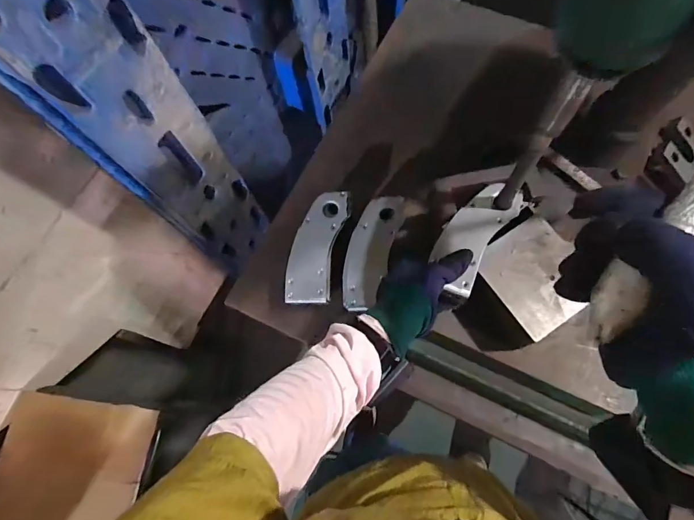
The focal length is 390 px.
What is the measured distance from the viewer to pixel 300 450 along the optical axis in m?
0.351

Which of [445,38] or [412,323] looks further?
[445,38]

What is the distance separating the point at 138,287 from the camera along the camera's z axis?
0.966 m

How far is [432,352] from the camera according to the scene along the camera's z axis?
57.4 centimetres

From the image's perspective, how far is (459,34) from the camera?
2.469 feet

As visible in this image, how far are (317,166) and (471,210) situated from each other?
320mm

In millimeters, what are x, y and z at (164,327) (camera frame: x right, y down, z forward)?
(-499, 185, 1125)

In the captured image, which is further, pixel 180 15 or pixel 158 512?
pixel 180 15

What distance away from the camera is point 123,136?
1.763 ft

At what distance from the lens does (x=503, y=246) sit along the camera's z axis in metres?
0.491

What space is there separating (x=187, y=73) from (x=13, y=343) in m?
0.555

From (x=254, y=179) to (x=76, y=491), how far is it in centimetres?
74.8

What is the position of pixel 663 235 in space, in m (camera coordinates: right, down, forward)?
(0.174, -0.014, 0.205)

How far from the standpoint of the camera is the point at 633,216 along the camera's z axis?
21.5cm

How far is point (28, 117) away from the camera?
625 mm

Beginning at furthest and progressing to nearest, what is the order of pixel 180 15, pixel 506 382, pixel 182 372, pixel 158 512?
pixel 182 372
pixel 180 15
pixel 506 382
pixel 158 512

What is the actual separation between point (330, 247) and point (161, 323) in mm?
730

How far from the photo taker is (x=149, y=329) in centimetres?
106.9

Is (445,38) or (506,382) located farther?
(445,38)

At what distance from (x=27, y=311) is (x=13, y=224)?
0.158 m

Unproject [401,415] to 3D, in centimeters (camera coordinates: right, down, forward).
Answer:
(17.3, 48.2, 122.0)

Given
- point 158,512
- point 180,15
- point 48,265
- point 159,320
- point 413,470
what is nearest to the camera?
point 158,512

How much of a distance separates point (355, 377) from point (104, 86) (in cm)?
44.3
